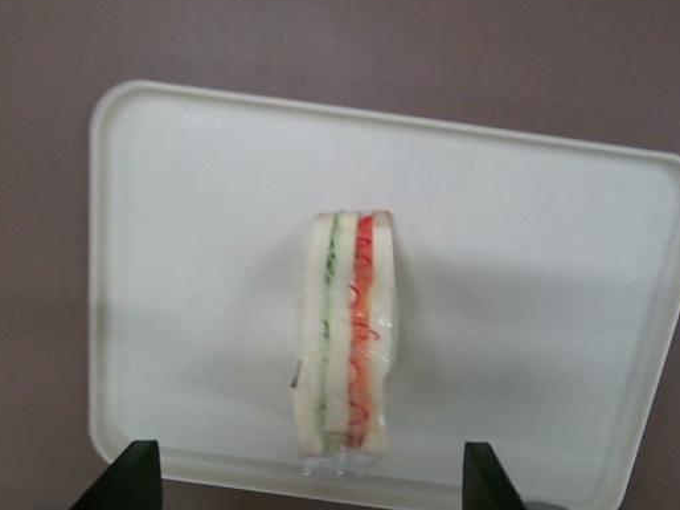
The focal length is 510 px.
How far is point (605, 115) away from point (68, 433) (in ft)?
1.38

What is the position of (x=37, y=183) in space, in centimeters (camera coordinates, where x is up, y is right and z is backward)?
(4.6, -19.5, -33.8)

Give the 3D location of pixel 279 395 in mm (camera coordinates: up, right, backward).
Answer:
(-98, -42, -353)

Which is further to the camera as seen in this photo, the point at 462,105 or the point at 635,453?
the point at 635,453

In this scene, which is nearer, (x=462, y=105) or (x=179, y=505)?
(x=462, y=105)

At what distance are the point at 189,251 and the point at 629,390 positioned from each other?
0.31 metres

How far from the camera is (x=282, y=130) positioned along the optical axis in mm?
320

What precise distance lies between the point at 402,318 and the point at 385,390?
0.173 ft

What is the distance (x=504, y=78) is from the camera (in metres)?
0.31

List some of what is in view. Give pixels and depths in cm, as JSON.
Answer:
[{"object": "sandwich", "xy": [351, 337], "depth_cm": 28.3}, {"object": "tray", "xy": [548, 277], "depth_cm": 32.5}]

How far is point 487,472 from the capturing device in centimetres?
12.3

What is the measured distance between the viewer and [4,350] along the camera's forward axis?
1.185 feet

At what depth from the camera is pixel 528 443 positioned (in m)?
0.35

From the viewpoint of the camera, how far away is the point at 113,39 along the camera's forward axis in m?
0.32

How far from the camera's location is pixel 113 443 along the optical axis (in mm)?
363

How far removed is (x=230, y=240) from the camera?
0.34m

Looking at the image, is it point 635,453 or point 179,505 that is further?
point 179,505

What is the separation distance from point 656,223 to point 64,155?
0.38 meters
